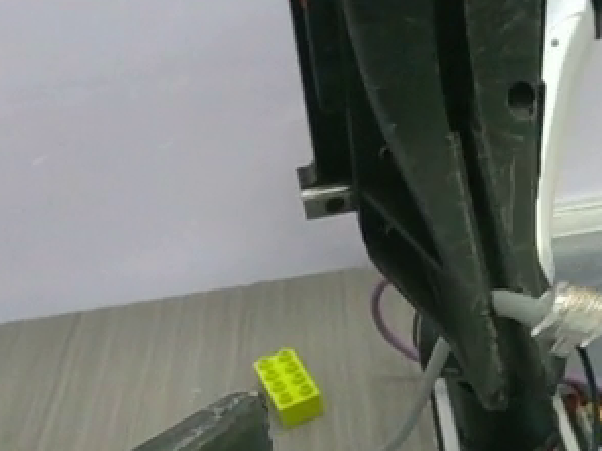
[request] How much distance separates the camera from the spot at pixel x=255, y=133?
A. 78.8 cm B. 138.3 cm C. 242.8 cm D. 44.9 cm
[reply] A.
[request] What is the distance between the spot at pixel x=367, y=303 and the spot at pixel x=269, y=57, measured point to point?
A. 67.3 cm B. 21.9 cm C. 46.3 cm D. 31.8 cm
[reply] B.
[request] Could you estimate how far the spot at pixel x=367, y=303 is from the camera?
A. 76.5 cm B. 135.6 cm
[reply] A.
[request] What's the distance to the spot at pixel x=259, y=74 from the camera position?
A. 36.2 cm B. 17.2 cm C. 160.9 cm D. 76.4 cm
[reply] D.
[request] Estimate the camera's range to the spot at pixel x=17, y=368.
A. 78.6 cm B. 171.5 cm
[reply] A.
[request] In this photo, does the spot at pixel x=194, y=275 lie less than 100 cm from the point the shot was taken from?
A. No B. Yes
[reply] B.
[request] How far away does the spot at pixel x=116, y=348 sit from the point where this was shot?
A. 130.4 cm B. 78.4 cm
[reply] B.
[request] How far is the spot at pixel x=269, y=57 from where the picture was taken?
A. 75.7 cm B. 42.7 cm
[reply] A.
